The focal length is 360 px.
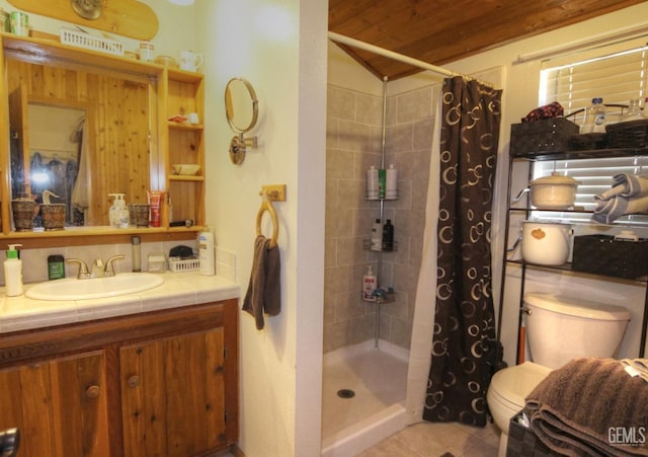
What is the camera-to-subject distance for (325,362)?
2.70m

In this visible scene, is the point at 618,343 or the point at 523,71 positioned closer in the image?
the point at 618,343

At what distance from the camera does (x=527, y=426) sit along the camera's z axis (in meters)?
1.04

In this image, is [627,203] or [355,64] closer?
[627,203]

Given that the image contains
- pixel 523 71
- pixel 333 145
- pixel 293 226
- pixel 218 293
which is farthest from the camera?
pixel 333 145

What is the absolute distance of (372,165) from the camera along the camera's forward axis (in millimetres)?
2828

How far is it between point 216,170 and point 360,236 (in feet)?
4.22

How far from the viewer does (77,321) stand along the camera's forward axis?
4.53 feet

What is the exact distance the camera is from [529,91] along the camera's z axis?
2.01m

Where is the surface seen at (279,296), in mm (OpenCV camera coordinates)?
(-180, 277, 1453)

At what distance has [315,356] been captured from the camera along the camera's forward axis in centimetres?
146

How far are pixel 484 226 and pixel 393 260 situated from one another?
0.97 metres

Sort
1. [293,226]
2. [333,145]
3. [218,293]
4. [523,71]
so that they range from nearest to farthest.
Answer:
[293,226] < [218,293] < [523,71] < [333,145]

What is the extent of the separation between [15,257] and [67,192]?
42cm

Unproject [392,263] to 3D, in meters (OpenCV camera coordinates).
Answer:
(0.55, 0.28, 2.86)

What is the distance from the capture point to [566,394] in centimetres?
100

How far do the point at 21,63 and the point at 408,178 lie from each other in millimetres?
2341

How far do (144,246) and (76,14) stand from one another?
1221 millimetres

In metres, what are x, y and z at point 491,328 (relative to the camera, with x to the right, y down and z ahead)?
(0.98, 0.59, 2.08)

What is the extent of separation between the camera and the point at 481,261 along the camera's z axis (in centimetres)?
196

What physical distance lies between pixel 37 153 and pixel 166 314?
1025 millimetres

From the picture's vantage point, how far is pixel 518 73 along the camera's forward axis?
205 centimetres

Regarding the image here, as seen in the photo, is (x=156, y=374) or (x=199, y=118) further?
(x=199, y=118)
